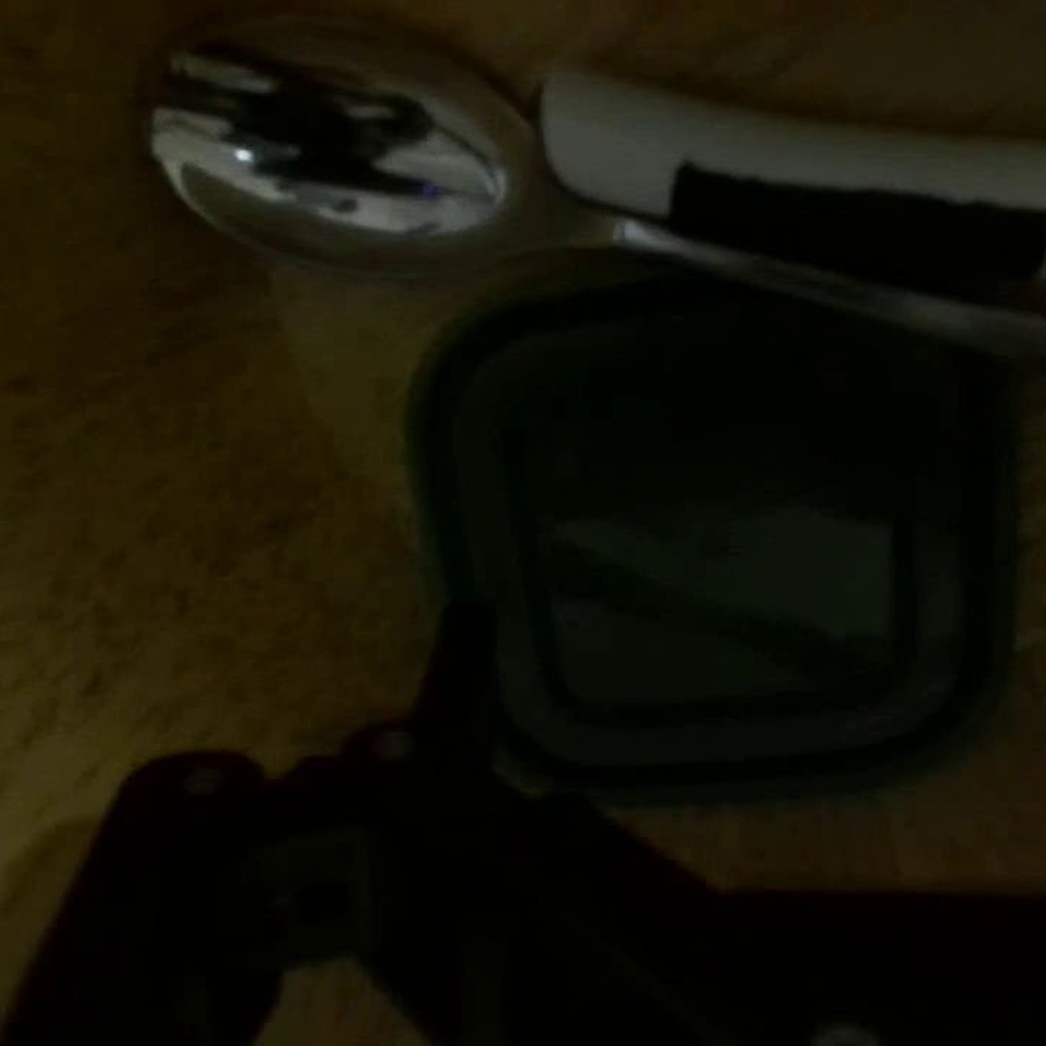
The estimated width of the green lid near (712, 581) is 0.092 m.
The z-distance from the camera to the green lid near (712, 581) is 0.172 m.
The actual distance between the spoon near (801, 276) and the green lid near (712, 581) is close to 0.051 m.
